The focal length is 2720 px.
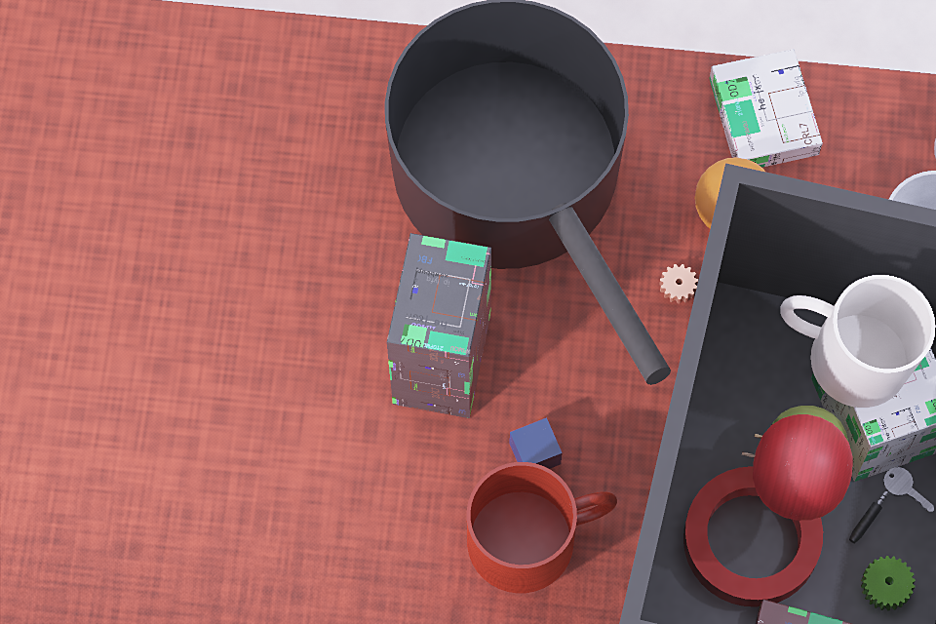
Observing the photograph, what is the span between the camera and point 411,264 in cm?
213.0

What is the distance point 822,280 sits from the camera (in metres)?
2.231

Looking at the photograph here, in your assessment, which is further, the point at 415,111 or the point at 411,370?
the point at 415,111

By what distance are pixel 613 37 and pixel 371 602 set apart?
3.558 ft

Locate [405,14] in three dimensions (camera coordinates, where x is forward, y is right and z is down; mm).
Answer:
(3116, -72, -342)

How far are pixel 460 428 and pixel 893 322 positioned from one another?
36.8 cm

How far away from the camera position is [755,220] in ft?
7.049

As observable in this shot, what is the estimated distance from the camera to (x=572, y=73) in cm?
233.5

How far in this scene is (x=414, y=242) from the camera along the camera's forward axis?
213.7 cm

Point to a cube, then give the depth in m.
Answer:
[536, 445], 2.212 m

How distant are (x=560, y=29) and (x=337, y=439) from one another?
1.279 feet

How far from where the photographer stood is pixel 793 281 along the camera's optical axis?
2.248 m

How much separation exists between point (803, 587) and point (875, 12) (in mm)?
1092

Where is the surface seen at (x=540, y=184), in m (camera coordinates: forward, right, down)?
(2.321, 0.062, -0.109)

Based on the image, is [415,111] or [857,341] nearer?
[857,341]

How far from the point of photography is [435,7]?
122.78 inches

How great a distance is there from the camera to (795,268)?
2.221 m

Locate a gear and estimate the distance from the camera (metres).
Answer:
(891, 575), 2.187 metres
